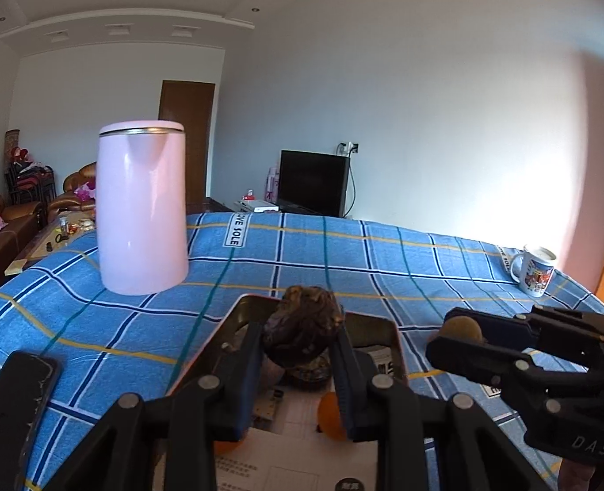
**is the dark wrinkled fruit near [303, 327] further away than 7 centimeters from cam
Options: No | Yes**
Yes

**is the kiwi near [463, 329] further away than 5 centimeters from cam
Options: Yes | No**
Yes

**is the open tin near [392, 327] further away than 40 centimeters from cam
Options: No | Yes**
No

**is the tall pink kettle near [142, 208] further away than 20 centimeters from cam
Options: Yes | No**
Yes

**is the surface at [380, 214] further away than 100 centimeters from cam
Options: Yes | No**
Yes

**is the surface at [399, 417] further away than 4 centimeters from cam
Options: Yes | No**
Yes

